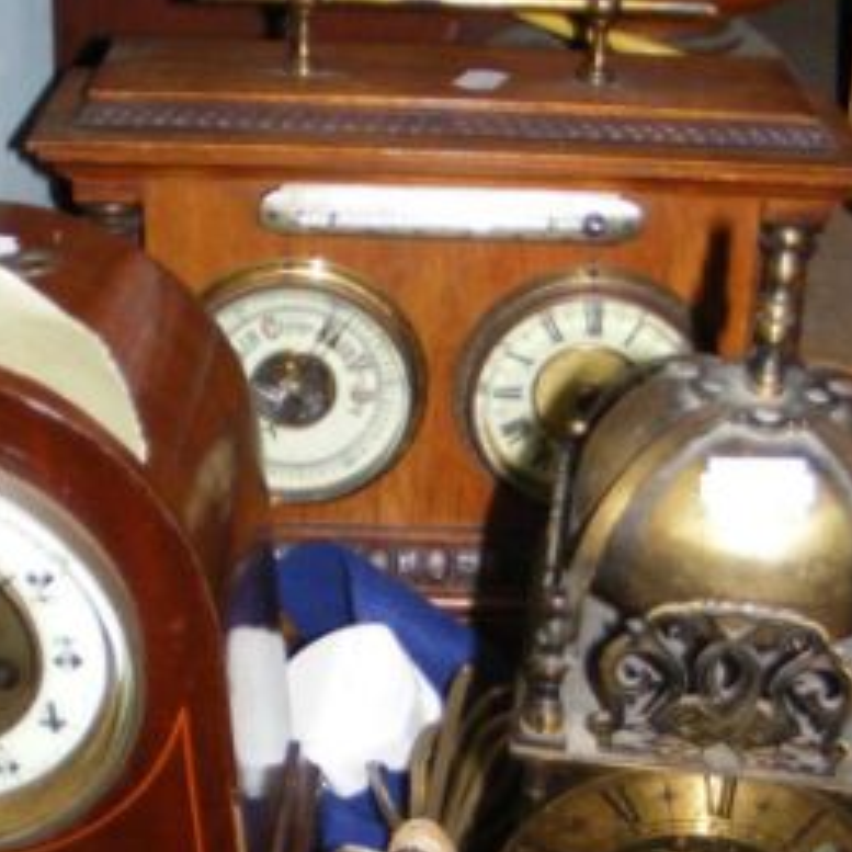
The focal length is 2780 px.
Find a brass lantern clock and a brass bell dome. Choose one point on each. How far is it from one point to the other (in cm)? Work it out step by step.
Brass lantern clock: pixel (715, 741), depth: about 90.9 cm
Brass bell dome: pixel (738, 570), depth: about 89.8 cm
Difference in the image plane: about 5.6 cm
Depth difference = 90.9 - 89.8 = 1.1 cm
Straight-line distance = sqrt(difference in the image plane^2 + depth difference^2) = sqrt(5.6^2 + 1.1^2) = 5.7 cm
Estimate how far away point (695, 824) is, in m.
0.92
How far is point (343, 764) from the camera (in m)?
1.11
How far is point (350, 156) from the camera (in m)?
1.13
